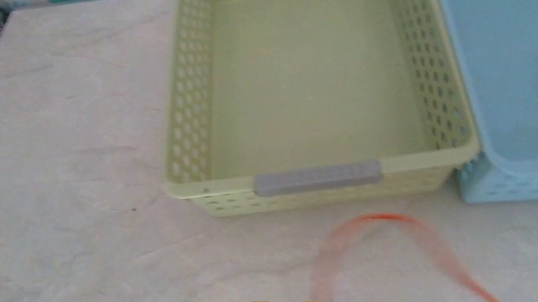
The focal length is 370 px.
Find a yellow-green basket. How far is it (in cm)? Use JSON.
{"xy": [189, 95], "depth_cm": 31.2}
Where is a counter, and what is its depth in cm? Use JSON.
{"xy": [80, 189], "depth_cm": 35.5}
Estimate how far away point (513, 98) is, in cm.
32.1
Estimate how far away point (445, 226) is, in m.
0.29
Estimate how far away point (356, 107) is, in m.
0.34
